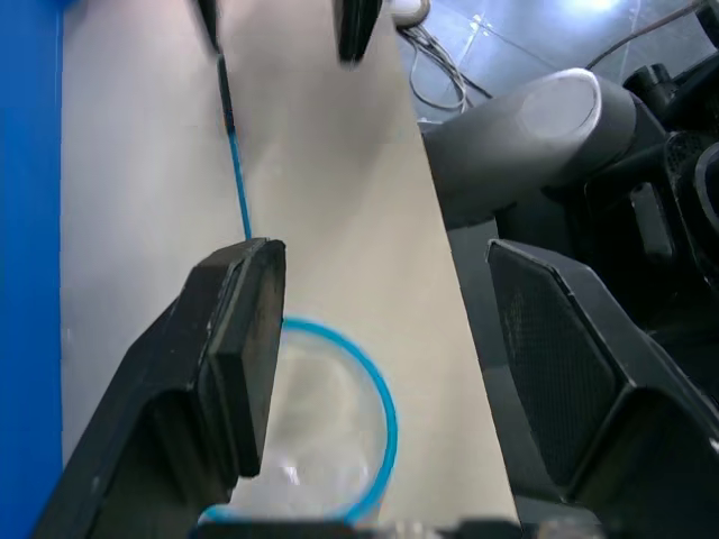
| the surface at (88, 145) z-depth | 7 inches |
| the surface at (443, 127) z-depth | 15 inches |
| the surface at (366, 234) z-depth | 7 inches |
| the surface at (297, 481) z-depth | 6 inches |
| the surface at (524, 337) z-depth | 3 inches |
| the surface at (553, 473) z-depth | 3 inches |
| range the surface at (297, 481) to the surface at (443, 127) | 13 inches |
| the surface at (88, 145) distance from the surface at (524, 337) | 7 inches |
